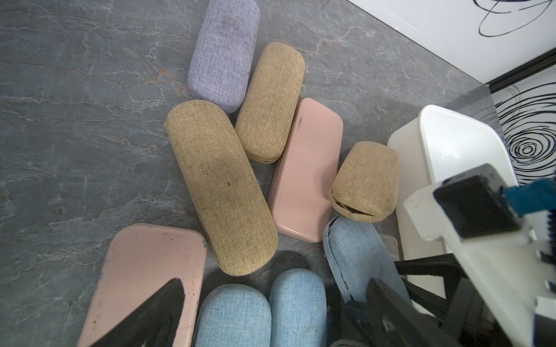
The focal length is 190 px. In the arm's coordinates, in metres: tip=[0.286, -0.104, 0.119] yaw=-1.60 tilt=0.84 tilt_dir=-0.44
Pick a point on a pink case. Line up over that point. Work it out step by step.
Pink case: pixel (300, 206)
Going straight down, the gripper lands at: (237, 264)
Gap right in the picture ≈ 0.064 m
Gap up in the picture ≈ 0.050 m
Picture right, in the arm's axes = (cos(yaw), sin(yaw)) = (cos(-1.60), sin(-1.60)) = (-0.029, -1.000)
Picture up, in the arm's axes = (-sin(yaw), cos(yaw)) = (1.000, -0.029)
Move = gap right × picture right + gap up × picture up = 0.064 × (-0.029, -1.000) + 0.050 × (1.000, -0.029) = (0.048, -0.065) m
New position = tip + move = (0.286, -0.104) + (0.048, -0.065) = (0.334, -0.169) m
Length of the move = √(0.048² + (-0.065)²) = 0.081 m
Already lined up (within 0.02 m)? 0.081 ≥ 0.02, so no
